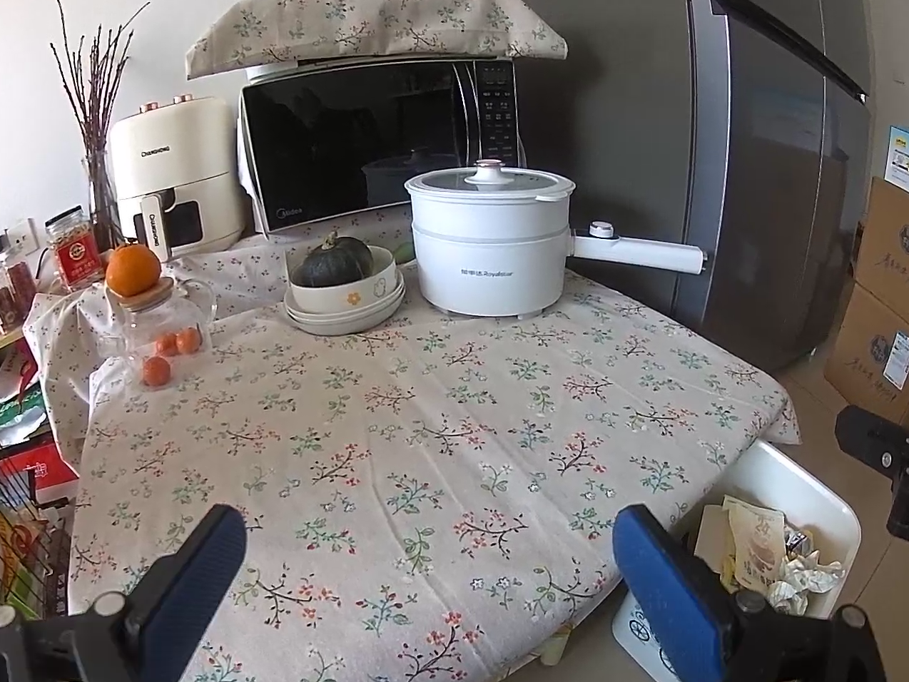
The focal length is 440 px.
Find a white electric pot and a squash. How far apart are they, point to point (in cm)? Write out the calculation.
White electric pot: pixel (496, 240), depth ≈ 50.8 cm
Squash: pixel (341, 260), depth ≈ 55.1 cm
Difference across the image ≈ 19.6 cm
Depth difference = 55.1 - 50.8 = 4.3 cm
Straight-line distance = √(difference across the image² + depth difference²) = √(19.6² + 4.3²) = 20.1 cm
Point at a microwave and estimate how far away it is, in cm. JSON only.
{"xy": [329, 138], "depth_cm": 57.9}
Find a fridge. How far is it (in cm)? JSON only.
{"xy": [706, 115], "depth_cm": 45.4}
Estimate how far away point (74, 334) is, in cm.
59.1
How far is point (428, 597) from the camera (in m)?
0.279
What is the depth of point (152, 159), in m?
0.548
